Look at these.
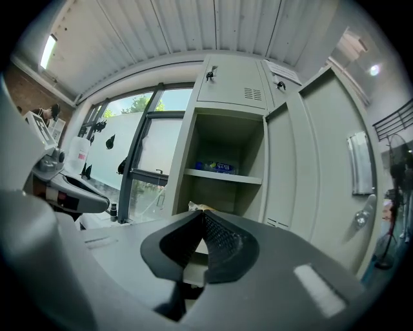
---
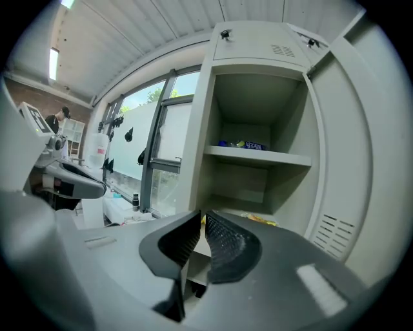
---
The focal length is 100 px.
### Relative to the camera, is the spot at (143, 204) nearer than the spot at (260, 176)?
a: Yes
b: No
b

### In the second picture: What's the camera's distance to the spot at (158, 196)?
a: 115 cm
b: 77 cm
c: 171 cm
a

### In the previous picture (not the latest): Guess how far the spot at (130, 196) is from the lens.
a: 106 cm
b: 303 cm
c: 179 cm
a

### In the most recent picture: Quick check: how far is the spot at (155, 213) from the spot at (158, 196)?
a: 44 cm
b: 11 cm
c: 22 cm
c

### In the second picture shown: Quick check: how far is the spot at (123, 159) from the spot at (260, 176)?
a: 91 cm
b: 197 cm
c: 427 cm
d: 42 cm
b

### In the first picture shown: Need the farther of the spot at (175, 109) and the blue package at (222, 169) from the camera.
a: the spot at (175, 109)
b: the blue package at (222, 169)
a

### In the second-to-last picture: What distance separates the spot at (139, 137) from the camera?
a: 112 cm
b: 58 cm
a

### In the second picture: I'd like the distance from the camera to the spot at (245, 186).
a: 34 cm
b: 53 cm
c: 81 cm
b

